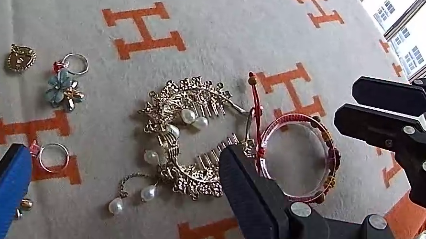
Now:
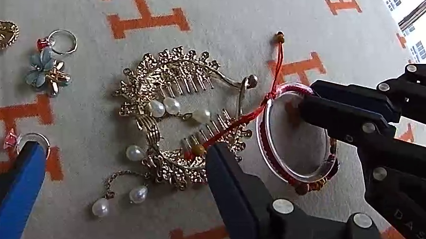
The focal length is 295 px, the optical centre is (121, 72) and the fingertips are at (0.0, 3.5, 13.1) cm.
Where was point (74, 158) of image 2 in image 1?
[90, 164]
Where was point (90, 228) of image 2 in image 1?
[106, 225]
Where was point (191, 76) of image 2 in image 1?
[189, 89]
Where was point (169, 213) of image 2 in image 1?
[176, 207]
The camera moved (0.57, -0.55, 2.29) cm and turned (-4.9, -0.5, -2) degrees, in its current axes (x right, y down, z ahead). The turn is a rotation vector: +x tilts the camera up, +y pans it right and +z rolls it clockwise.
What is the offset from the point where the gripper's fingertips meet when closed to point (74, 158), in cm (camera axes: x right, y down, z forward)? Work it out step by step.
Same point in image 1: (90, 164)
Lens distortion: small
With the camera's turn undone = (90, 164) rotated by (4.9, 0.5, 2) degrees = (91, 136)
Parallax in y = 136 − 158 = -22 px
Pixels from centre = 136 − 72 = 64 px
Depth = (focal length × move down − pixels from centre × move ahead) / parallax = (295 × (-0.55) − 64 × 2.29) / (-22) = (-162.25 − 146.56) / (-22) = -308.81 / (-22) = 14.0 cm
Right of the camera = (x − centre x) × depth / focal length = (74 − 121) × 14.0 / 295 = -2.2 cm
Down from the camera = (y − centre y) × depth / focal length = (158 − 72) × 14.0 / 295 = 4.1 cm
From the fingertips = (right, down, depth) − fingertips = (-2.2, 4.1, 14.0) − (0.0, 3.5, 13.1) = (-2.2, 0.6, 0.9) cm
Between the fingers? maybe
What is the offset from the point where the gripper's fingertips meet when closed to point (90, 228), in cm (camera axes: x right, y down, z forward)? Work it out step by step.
Same point in image 1: (106, 225)
Lens distortion: large, but it has little effect on this depth
With the camera's turn undone = (106, 225) rotated by (4.9, 0.5, 2) degrees = (104, 194)
Parallax in y = 194 − 228 = -34 px
Pixels from centre = 194 − 72 = 122 px
Depth = (focal length × move down − pixels from centre × move ahead) / parallax = (295 × (-0.55) − 122 × 2.29) / (-34) = (-162.25 − 279.38) / (-34) = -441.63 / (-34) = 13.0 cm
Right of the camera ≈ -1.6 cm
Down from the camera ≈ 7.7 cm
From the fingertips = (right, down, depth) − fingertips = (-1.6, 7.7, 13.0) − (0.0, 3.5, 13.1) = (-1.6, 4.2, -0.1) cm
Between the fingers? no
